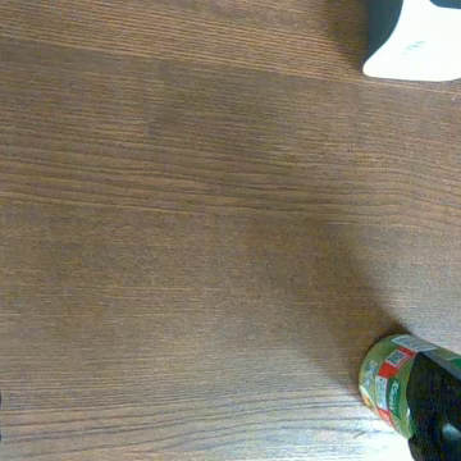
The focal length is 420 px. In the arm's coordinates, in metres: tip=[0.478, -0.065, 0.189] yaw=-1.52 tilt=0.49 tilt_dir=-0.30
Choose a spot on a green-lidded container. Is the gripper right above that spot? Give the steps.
Green-lidded container: at (391, 356)
Where the gripper would land: (153, 280)
Offset right in the picture ~ 0.165 m
Offset up in the picture ~ -0.053 m
Picture right, in the arm's axes = (cos(yaw), sin(yaw)) = (cos(-1.52), sin(-1.52)) = (0.051, -0.999)
Picture up, in the arm's axes = (-sin(yaw), cos(yaw)) = (0.999, 0.051)
Move = offset right * picture right + offset up * picture up = 0.165 * (0.051, -0.999) + (-0.053) * (0.999, 0.051) = (-0.045, -0.168) m
Goal = tip + move = (0.478, -0.065) + (-0.045, -0.168) = (0.433, -0.233) m
Distance to move = sqrt((-0.045)**2 + (-0.168)**2) = 0.174 m
Lined up (within 0.02 m)? 0.174 >= 0.02, so no
